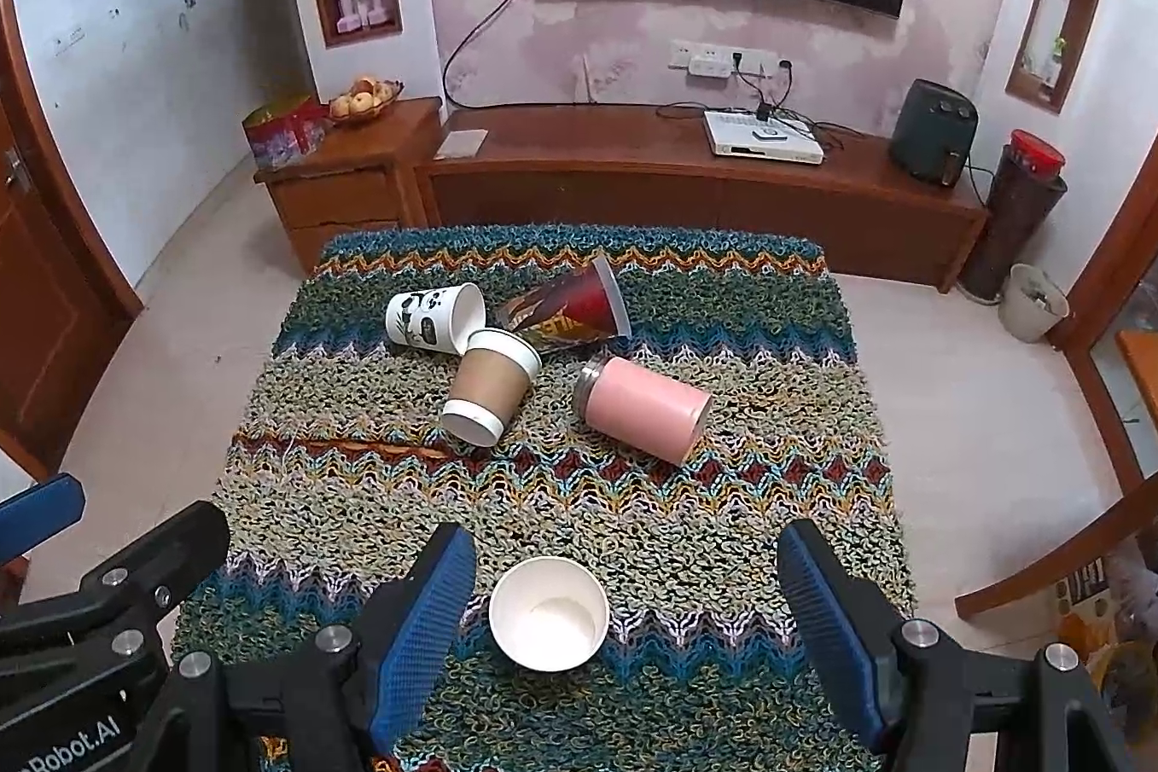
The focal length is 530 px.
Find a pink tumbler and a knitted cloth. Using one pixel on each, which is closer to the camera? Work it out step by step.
Pink tumbler: at (637, 406), depth: about 41.9 cm
Knitted cloth: at (694, 745), depth: about 31.3 cm
Depths: 31.3 < 41.9
Closer to the camera: knitted cloth
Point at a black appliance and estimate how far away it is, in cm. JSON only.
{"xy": [935, 129], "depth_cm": 124.6}
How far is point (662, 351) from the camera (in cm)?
52.6
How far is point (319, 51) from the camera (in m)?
1.217
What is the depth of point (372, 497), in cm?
42.2
